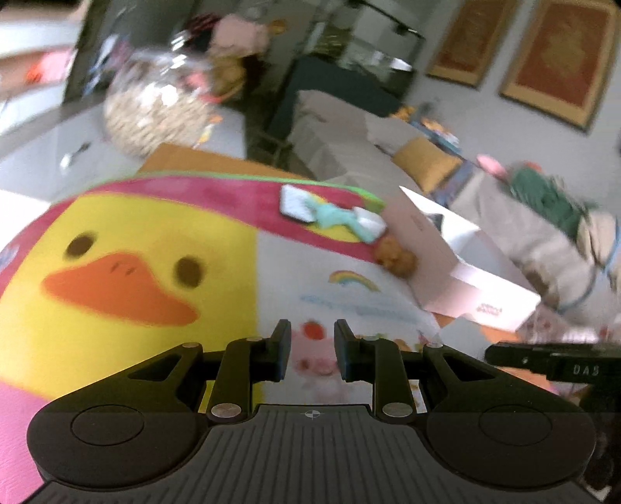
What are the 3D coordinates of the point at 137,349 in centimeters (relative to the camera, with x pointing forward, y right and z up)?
(12.8, -9.3, -4.9)

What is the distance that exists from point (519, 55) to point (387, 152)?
1.219 meters

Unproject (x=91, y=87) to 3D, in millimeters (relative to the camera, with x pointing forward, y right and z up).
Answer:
(1958, -2311, 1770)

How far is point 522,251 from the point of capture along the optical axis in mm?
932

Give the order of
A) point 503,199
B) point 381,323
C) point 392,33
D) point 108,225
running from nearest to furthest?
point 108,225
point 381,323
point 503,199
point 392,33

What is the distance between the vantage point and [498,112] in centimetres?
135.2

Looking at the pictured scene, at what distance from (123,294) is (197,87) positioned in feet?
2.005

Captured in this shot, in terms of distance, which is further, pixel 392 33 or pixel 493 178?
pixel 392 33

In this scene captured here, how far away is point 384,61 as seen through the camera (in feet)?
7.120

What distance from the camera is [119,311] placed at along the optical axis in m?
0.138

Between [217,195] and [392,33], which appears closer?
[217,195]

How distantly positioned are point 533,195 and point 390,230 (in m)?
0.922

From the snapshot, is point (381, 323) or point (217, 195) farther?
point (217, 195)

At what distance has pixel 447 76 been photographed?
69.93 inches

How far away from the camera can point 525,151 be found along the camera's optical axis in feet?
3.855

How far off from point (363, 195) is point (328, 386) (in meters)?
0.413

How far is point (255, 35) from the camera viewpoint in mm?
1919

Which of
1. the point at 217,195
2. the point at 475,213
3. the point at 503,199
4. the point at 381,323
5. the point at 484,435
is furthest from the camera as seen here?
the point at 475,213

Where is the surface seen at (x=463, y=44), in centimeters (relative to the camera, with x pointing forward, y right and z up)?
(160.9, 119.2, 168.9)

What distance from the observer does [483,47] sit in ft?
4.681

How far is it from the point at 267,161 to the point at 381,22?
180.9 centimetres

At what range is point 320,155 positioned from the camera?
1.412 meters

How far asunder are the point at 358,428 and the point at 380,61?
2.848m
